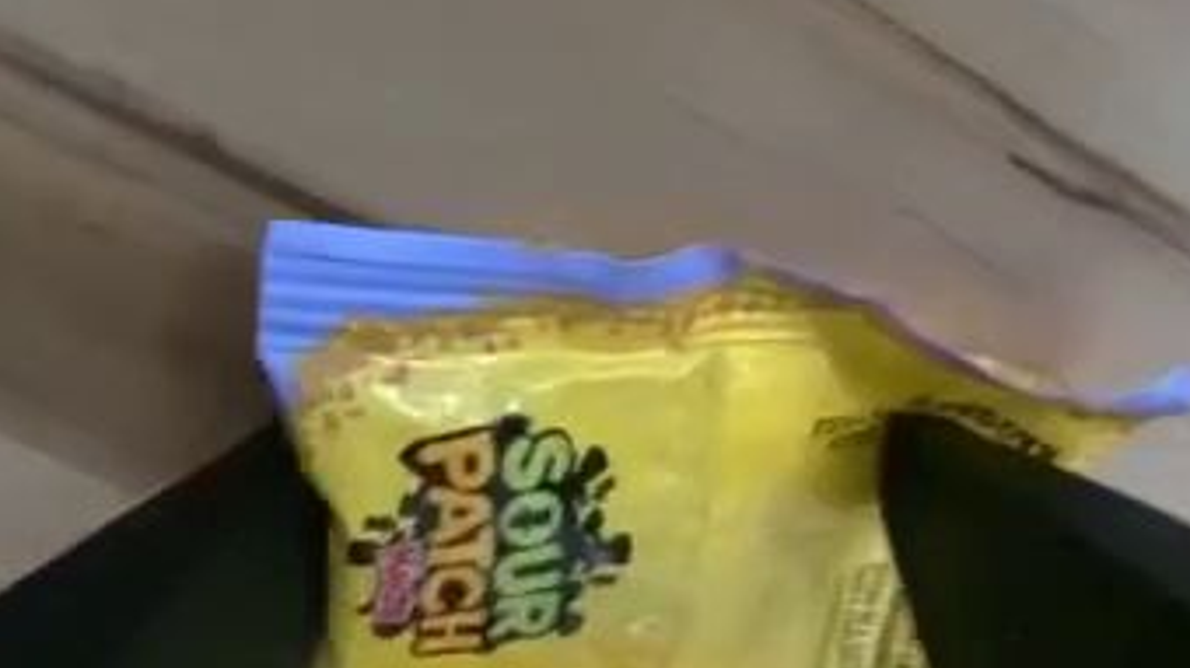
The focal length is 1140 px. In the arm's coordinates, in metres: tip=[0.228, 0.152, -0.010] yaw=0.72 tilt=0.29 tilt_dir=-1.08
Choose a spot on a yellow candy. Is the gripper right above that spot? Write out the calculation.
Yellow candy: at (600, 505)
Going straight down, the gripper lands at: (629, 455)
Error right in the picture ≈ -0.003 m
Error up in the picture ≈ 0.006 m (measured in the arm's xy plane; from this camera angle, the point appears below the landing spot)
Picture right, in the arm's axes = (cos(yaw), sin(yaw)) = (cos(0.72), sin(0.72)) = (0.752, 0.659)
Picture up, in the arm's axes = (-sin(yaw), cos(yaw)) = (-0.659, 0.752)
Move = error right × picture right + error up × picture up = -0.003 × (0.752, 0.659) + 0.006 × (-0.659, 0.752) = (-0.006, 0.003) m
Target = tip + move = (0.228, 0.152) + (-0.006, 0.003) = (0.222, 0.155) m
Distance to move = √((-0.006)² + 0.003²) = 0.007 m
Lined up (within 0.02 m)? 0.007 < 0.02, so yes
